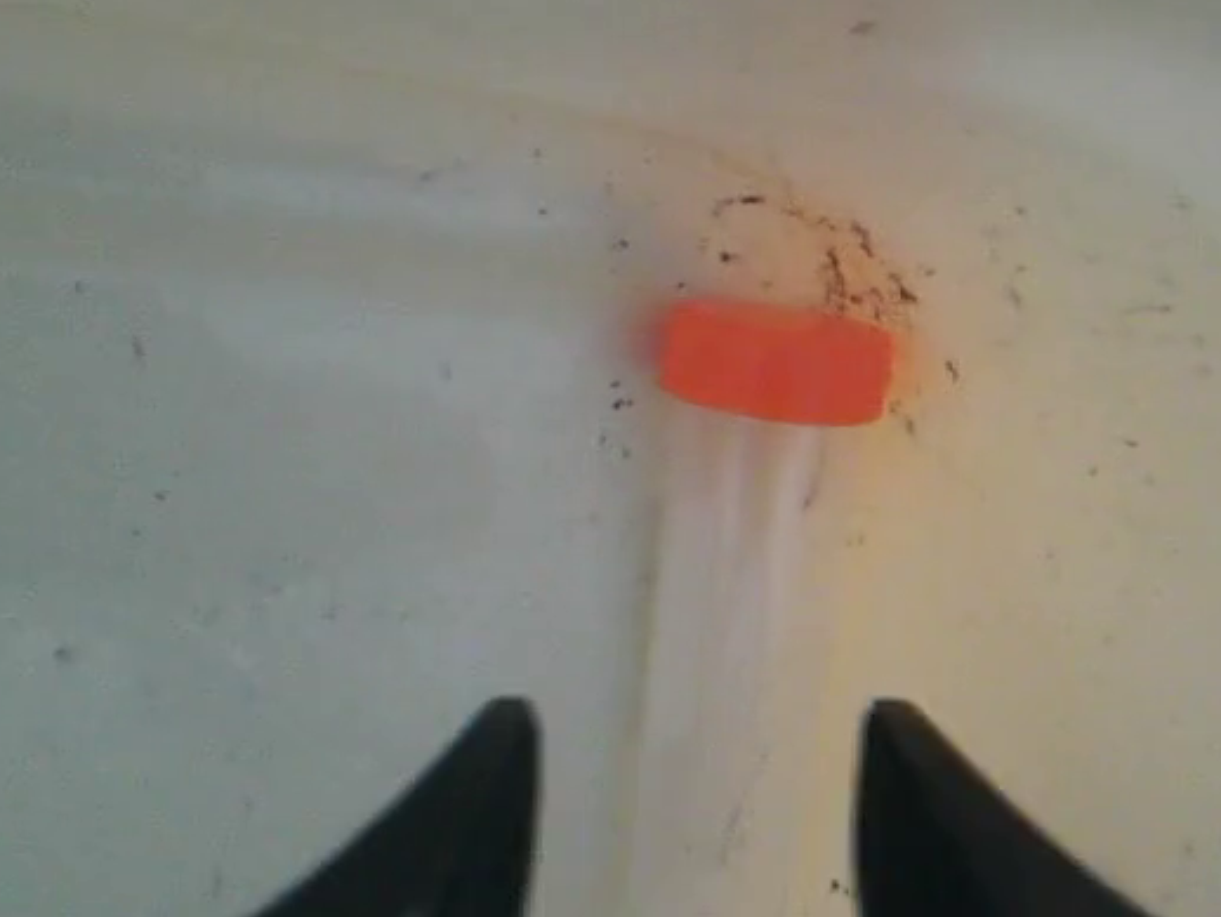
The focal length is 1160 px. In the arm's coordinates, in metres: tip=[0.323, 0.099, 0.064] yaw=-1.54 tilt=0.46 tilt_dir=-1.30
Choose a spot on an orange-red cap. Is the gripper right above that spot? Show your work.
Orange-red cap: pixel (746, 359)
Going straight down, the gripper lands at: (515, 582)
Error right in the picture ≈ 0.028 m
Error up in the picture ≈ 0.037 m
Picture right, in the arm's axes = (cos(yaw), sin(yaw)) = (cos(-1.54), sin(-1.54)) = (0.031, -1.000)
Picture up, in the arm's axes = (-sin(yaw), cos(yaw)) = (1.000, 0.031)
Move = error right * picture right + error up * picture up = 0.028 * (0.031, -1.000) + 0.037 * (1.000, 0.031) = (0.038, -0.027) m
Target = tip + move = (0.323, 0.099) + (0.038, -0.027) = (0.361, 0.072) m
Distance to move = sqrt(0.038^2 + (-0.027)^2) = 0.047 m
Lined up (within 0.02 m)? 0.047 >= 0.02, so no
